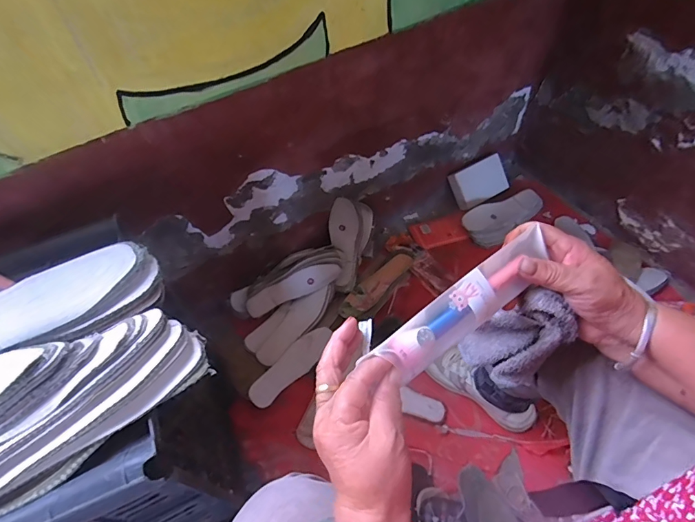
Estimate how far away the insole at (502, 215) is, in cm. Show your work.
Endpoints: (469, 235), (542, 199)
Physical size ~ 21.2 cm
Apparent size = sqrt((542 - 469)**2 + (235 - 199)**2) = 81 px
Focal length ~ 410 px
Depth = focal length * physical size / apparent size = 410 * 21.2 / 81 = 107.3 cm
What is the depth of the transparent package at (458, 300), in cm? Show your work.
Endpoints: (356, 366), (537, 223)
Physical size ~ 18.9 cm
Apparent size = sqrt((537 - 356)**2 + (366 - 223)**2) = 231 px
Depth = focal length * physical size / apparent size = 410 * 18.9 / 231 = 33.5 cm
